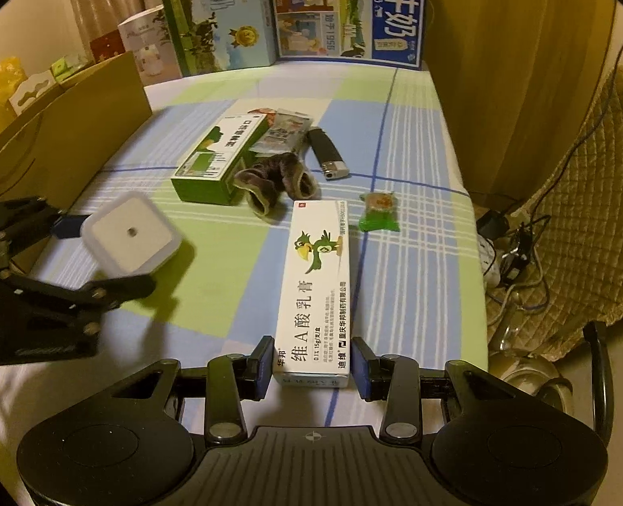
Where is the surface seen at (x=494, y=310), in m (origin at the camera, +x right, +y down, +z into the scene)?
(0.362, 0.109, 0.508)

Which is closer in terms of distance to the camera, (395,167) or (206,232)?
(206,232)

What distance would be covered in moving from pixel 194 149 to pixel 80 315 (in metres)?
0.20

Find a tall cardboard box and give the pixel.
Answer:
[71, 114]

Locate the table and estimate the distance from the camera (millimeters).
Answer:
[414, 274], 204 millimeters

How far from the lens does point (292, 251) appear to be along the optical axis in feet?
0.55

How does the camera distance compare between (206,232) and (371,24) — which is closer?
(206,232)

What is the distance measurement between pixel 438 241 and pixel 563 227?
0.56m

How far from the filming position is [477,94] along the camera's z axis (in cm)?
54.5

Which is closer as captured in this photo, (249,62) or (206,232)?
(206,232)

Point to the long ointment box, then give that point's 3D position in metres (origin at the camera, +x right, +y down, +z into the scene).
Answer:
(317,283), at (0.003, 0.015, 0.152)

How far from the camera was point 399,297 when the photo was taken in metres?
0.19

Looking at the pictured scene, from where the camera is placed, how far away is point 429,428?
0.401ft

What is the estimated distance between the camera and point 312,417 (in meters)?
0.15

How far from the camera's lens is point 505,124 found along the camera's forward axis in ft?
1.91

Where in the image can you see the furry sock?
(277, 182)

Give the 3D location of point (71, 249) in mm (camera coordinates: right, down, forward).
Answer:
(-259, -8, 248)

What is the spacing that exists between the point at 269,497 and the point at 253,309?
0.530 ft

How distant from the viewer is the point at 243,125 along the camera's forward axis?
0.954ft

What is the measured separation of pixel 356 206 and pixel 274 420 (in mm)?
176

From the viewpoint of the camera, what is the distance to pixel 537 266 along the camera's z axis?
0.56 meters
